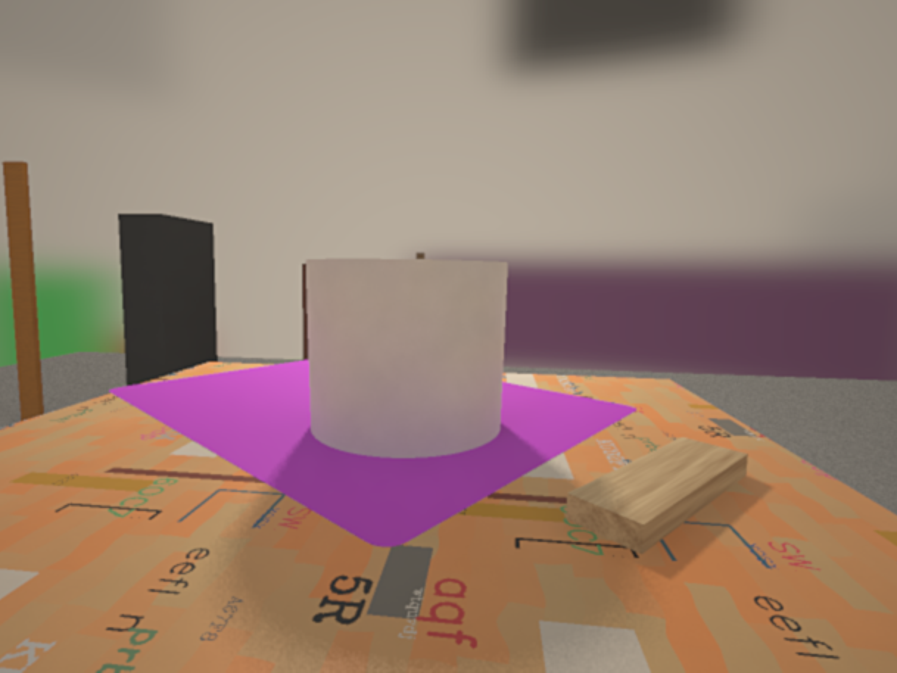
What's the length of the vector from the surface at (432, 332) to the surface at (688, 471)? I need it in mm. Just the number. 147
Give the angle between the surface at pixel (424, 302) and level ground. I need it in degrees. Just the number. 89
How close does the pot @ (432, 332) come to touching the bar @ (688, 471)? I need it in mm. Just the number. 86
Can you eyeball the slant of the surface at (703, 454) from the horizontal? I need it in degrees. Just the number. 0
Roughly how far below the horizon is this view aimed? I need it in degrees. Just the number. 8
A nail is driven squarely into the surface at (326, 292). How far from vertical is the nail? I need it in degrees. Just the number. 89
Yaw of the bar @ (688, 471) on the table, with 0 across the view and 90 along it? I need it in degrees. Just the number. 42
